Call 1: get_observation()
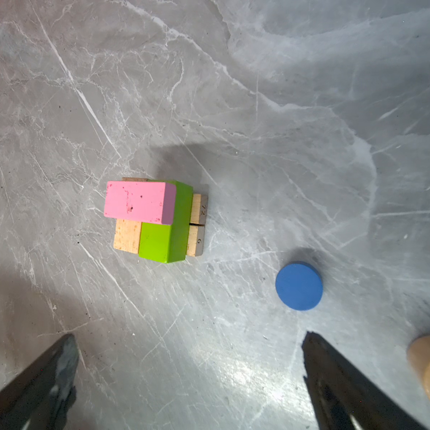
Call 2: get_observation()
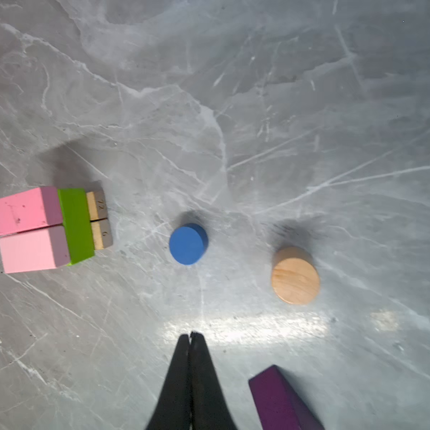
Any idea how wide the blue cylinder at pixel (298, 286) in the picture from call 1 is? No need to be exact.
I'd estimate 0.03m.
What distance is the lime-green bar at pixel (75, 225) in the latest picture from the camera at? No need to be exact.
0.21m or so.
